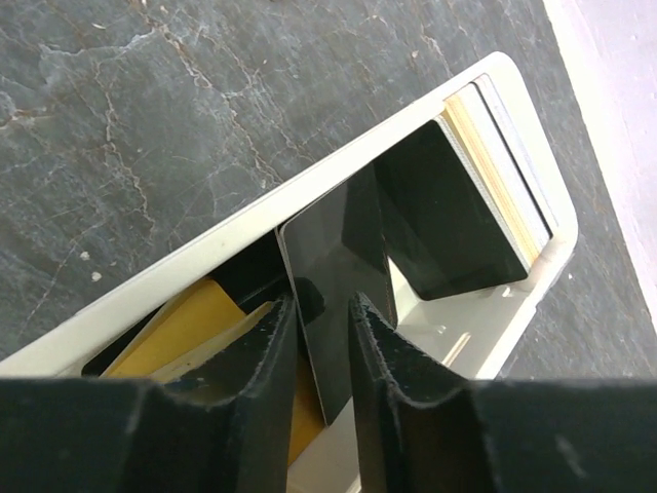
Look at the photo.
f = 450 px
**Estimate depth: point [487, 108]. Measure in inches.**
Around 7.6 in.

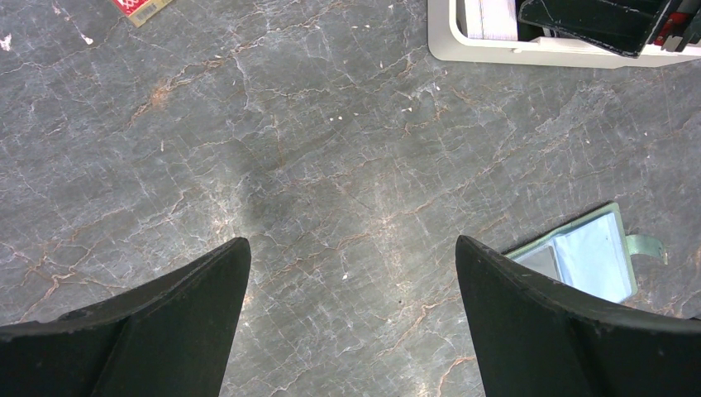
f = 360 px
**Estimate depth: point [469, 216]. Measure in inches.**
Around 12.8 in.

